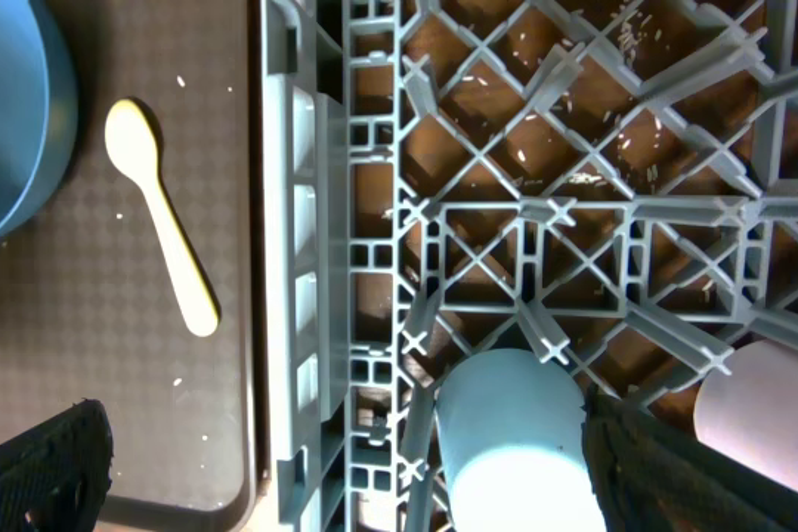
> The gripper should back off from the light blue cup located at column 510, row 414; which way should it move sideways?
Left.
> Would a person carrying the light blue cup located at column 510, row 414 over to the pale yellow spoon located at column 129, row 135 have to move it toward the right or the left side of the photo?
Left.
> Would a 200 mm forward shift leave the gripper's fingertips beyond the light blue cup located at column 510, row 414? (yes/no)
Yes.
> Depth from the camera, the light blue cup located at column 510, row 414 as reference: is the pale yellow spoon located at column 129, row 135 farther or closer?
Farther.
> For the pale yellow spoon located at column 129, row 135 to reach the light blue cup located at column 510, row 414, which vertical direction in the image does it need to move?
Down.
